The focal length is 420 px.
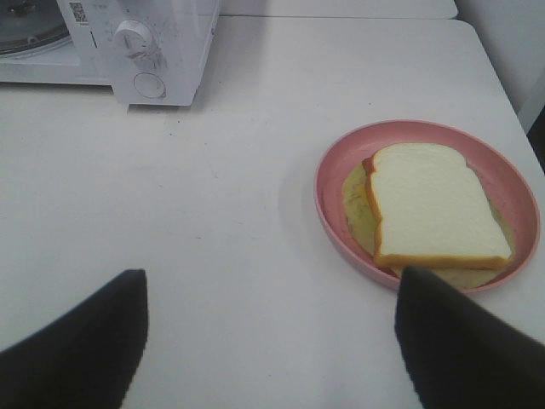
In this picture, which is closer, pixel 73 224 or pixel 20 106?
pixel 73 224

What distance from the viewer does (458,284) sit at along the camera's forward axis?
14.00 inches

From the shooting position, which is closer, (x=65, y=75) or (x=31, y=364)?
(x=31, y=364)

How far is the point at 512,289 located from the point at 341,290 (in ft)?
0.483

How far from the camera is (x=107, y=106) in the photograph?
0.545 m

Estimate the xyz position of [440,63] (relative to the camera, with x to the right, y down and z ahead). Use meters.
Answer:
(0.235, -0.173, 0.597)

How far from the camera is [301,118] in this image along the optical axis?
1.722 ft

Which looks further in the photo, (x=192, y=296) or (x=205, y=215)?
(x=205, y=215)

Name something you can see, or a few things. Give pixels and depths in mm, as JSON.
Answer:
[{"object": "sandwich", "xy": [430, 204], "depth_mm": 376}, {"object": "round pink plate", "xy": [331, 183], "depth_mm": 443}]

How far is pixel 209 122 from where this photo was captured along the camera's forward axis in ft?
1.719

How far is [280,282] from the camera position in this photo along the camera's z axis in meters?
0.379

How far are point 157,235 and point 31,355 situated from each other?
1.142 ft

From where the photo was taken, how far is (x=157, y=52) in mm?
464

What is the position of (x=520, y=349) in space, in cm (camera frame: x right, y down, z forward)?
(4.5, 2.9, 7.7)

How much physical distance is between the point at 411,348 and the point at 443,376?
16 mm

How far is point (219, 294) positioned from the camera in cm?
37.3

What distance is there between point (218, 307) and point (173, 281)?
0.049 m

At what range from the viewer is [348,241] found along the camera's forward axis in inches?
15.73
